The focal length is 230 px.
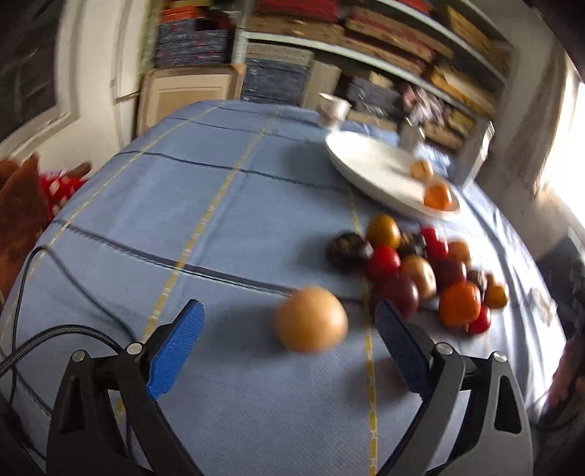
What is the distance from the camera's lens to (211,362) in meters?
0.121

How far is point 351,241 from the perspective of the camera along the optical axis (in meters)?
0.194

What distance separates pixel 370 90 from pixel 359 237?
1.352 meters

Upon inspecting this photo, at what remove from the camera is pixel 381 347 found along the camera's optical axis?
0.489 ft

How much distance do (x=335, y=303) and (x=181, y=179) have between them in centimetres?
22.7

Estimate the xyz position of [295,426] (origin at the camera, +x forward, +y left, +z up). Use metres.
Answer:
(0.100, -0.004, -0.109)

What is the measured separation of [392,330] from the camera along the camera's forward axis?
8.9 centimetres

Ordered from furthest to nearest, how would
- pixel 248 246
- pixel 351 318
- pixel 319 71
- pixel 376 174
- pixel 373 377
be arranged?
1. pixel 319 71
2. pixel 376 174
3. pixel 248 246
4. pixel 351 318
5. pixel 373 377

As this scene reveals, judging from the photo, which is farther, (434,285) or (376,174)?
(376,174)

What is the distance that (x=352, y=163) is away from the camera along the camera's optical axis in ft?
1.166

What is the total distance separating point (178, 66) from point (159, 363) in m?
1.586

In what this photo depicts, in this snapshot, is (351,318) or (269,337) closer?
(269,337)

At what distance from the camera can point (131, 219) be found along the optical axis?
18.5 centimetres

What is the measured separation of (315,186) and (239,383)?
0.813 ft

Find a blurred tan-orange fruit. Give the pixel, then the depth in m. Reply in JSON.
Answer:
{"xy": [311, 319], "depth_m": 0.122}

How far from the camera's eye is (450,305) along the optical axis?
0.157 metres

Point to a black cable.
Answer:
(23, 281)

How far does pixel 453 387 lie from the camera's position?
0.044 m

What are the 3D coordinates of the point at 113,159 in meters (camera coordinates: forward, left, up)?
(0.252, 0.272, 0.128)
